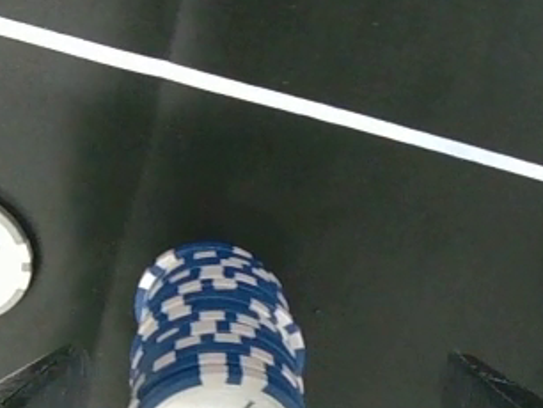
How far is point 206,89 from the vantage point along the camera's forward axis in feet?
0.56

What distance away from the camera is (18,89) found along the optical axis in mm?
168

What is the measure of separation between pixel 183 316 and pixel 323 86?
6.5cm

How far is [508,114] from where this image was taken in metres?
0.18

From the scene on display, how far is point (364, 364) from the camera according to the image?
213 mm

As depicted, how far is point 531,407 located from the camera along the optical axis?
0.10m

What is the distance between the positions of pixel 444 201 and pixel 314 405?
7.8 cm

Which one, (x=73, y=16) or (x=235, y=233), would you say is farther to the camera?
(x=235, y=233)

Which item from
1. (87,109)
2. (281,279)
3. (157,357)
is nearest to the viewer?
(157,357)

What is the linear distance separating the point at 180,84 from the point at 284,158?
0.106 ft

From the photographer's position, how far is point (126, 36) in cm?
16.5

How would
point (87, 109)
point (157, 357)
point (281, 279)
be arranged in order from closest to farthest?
point (157, 357) → point (87, 109) → point (281, 279)

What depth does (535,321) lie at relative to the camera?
8.33 inches

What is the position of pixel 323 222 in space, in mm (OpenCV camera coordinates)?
(14, 5, 190)

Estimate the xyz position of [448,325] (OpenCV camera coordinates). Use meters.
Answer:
(0.054, 0.037, 0.209)

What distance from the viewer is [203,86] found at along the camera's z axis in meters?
0.17

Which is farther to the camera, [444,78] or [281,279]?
[281,279]

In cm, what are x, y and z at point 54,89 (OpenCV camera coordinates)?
(-5.1, -2.7, 16.8)

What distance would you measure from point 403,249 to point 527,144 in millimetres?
43

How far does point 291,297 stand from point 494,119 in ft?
0.24

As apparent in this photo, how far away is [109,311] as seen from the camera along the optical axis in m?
0.20

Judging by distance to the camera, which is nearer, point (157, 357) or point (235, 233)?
point (157, 357)

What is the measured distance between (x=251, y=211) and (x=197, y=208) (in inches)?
0.55
